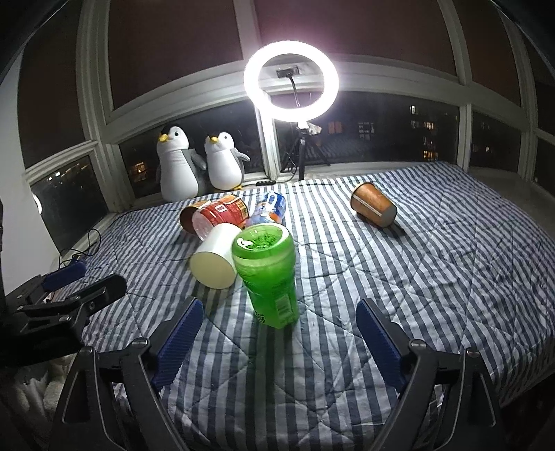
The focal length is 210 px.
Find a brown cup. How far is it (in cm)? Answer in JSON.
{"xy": [374, 205], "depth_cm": 38.4}
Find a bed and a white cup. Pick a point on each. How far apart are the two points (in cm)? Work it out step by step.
Bed: pixel (416, 278), depth ≈ 27.8 cm
White cup: pixel (216, 260), depth ≈ 29.9 cm
Gap across the image ≈ 30.3 cm
Depth gap = 29.9 − 27.8 = 2.1 cm
Straight-line distance = √(gap across the image² + depth gap²) = √(30.3² + 2.1²) = 30.4 cm
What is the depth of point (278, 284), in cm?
21.6
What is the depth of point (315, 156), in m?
0.77
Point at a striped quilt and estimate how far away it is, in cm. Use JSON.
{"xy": [381, 264], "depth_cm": 31.9}
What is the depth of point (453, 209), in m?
0.40
